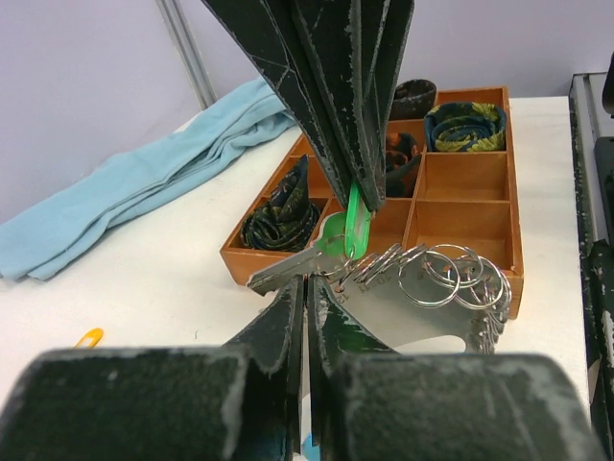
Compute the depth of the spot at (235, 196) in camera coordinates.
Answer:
527 mm
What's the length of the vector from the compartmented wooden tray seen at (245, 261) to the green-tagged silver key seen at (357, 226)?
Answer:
237 mm
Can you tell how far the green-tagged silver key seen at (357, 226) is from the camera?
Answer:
136 mm
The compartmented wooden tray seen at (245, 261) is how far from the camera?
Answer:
356 mm
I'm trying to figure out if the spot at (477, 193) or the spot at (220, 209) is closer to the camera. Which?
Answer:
the spot at (477, 193)
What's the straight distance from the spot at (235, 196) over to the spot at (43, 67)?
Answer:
380 mm
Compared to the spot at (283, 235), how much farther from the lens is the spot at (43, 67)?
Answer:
239 mm
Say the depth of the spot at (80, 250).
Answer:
493 mm
